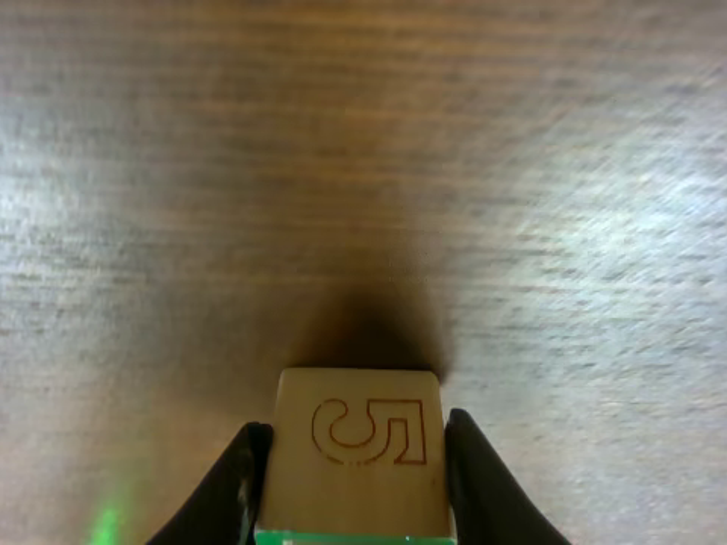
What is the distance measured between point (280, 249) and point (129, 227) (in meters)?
0.023

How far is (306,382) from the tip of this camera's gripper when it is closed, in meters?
0.018

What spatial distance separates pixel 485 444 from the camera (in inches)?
2.90

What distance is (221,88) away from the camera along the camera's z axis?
6.0 centimetres

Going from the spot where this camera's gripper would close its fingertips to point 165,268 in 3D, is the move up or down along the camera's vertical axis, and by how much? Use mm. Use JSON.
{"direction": "up", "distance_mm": 35}

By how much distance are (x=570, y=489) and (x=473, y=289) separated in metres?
0.074

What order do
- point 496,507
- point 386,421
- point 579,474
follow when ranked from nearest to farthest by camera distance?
point 496,507 < point 386,421 < point 579,474

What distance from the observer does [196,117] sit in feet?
0.204

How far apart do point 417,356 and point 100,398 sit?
6.5cm

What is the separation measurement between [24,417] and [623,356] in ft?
0.403

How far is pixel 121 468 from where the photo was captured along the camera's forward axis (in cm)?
11.6

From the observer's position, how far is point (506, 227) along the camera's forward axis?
0.241ft

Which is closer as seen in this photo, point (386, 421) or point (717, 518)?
point (386, 421)

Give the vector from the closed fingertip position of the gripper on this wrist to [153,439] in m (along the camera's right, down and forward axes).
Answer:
(-0.043, 0.004, 0.013)

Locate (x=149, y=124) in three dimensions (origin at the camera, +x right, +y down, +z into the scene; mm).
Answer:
(-28, -19, 63)

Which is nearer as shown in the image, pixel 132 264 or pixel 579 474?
pixel 132 264

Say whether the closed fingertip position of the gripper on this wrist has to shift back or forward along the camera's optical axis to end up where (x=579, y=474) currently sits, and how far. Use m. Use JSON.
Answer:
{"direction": "forward", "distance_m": 0.024}

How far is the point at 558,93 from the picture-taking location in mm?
61

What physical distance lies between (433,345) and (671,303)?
0.040m

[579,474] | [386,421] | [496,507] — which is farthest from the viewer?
[579,474]

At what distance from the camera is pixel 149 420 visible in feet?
0.340

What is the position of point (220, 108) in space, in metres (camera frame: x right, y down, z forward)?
(-0.018, -0.021, 0.061)

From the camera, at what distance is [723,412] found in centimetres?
10.3

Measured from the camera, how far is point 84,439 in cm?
10.9

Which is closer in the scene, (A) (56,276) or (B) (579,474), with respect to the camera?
(A) (56,276)

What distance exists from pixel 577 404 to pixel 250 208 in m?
0.077

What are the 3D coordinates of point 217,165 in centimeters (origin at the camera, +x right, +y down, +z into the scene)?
(-2.0, -1.5, 6.6)
